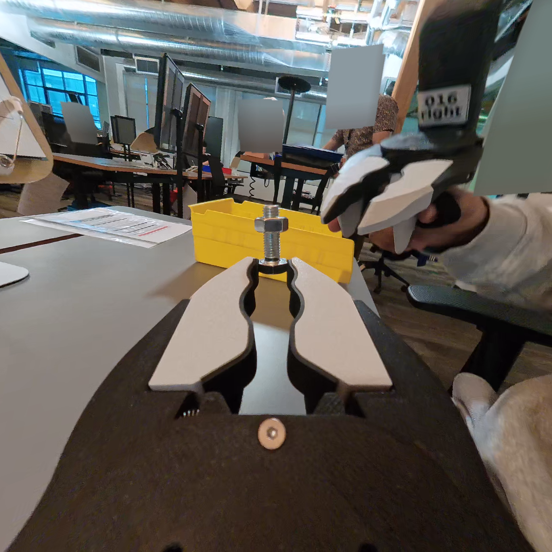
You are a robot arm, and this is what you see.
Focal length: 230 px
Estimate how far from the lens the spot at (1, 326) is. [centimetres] 22.3 centimetres
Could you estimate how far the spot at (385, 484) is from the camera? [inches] 1.7 inches
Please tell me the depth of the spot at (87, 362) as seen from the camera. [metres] 0.204 metres
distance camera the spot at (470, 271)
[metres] 0.272 metres
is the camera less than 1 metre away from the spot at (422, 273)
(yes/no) No
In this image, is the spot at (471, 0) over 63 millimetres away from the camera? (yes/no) Yes
